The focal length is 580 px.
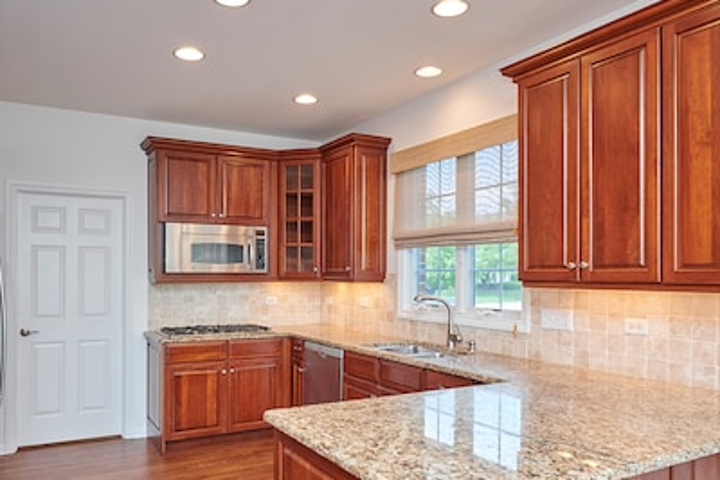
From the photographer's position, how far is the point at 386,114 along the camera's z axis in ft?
15.3

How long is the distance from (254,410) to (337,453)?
3.17 metres

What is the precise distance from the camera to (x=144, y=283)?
4652 millimetres

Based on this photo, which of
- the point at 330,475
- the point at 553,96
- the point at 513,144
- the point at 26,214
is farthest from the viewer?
the point at 26,214

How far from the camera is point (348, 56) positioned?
3431 mm

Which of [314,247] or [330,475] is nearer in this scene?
[330,475]

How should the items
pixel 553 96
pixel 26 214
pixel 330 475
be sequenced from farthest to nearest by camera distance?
pixel 26 214 > pixel 553 96 > pixel 330 475

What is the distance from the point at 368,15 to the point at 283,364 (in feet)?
9.25

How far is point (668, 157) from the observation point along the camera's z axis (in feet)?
7.46

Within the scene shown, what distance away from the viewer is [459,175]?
3.90 m

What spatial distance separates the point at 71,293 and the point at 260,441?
6.23ft

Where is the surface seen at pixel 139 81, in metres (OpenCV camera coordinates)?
(-1.47, -1.05, 3.76)

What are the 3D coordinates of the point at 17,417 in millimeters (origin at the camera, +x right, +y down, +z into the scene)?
(-2596, 1347, 4104)

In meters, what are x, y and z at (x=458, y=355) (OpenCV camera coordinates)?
(0.59, 0.71, 3.54)

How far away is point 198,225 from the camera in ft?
15.0

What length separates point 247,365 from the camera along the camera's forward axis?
446 centimetres

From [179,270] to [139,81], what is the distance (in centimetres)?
148

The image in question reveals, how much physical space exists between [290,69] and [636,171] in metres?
2.11

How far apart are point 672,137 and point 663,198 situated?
0.75ft

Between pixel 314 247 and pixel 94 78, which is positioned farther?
pixel 314 247

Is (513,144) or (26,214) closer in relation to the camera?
(513,144)

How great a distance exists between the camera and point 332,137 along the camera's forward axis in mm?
5477

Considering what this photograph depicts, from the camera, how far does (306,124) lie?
5.02 metres
